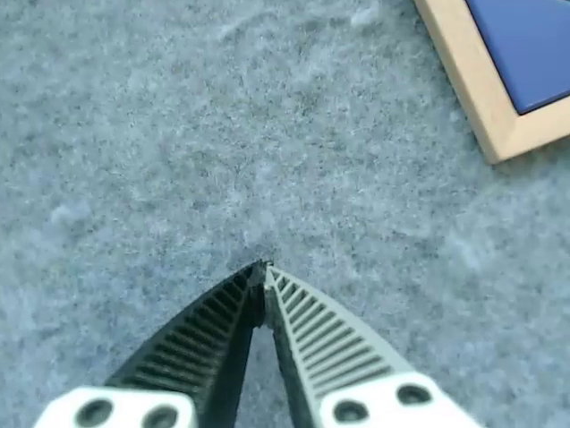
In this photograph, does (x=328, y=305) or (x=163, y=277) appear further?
(x=163, y=277)

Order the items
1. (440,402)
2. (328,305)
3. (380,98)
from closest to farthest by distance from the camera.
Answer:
(440,402)
(328,305)
(380,98)

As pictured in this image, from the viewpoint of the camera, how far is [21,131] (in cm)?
14.5

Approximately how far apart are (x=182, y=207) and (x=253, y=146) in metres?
0.031

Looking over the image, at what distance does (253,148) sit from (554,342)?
0.105 m

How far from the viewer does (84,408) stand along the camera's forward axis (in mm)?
71

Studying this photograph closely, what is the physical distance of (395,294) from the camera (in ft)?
0.400

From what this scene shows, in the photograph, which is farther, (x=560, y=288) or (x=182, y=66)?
(x=182, y=66)

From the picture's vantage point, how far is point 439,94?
0.402 ft

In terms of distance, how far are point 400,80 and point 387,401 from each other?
9.3cm

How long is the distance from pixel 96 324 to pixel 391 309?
0.319 feet

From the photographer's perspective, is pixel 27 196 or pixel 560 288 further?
pixel 27 196

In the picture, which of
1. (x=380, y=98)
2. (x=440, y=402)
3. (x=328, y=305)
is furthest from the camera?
(x=380, y=98)

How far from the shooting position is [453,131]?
0.121 meters

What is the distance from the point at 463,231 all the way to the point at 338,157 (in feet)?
0.142

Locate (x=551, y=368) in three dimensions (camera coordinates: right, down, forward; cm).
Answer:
(7.5, 4.4, 11.4)

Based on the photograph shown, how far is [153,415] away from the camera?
2.80 inches

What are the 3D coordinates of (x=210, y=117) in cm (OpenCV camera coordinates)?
(-2.5, -3.2, 13.4)

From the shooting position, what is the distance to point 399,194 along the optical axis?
123 millimetres

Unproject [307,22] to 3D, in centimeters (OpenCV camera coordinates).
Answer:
(0.7, -6.1, 13.0)

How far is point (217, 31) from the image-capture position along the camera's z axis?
13.5 centimetres

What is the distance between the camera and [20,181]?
0.473ft

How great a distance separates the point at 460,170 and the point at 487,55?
0.108 ft
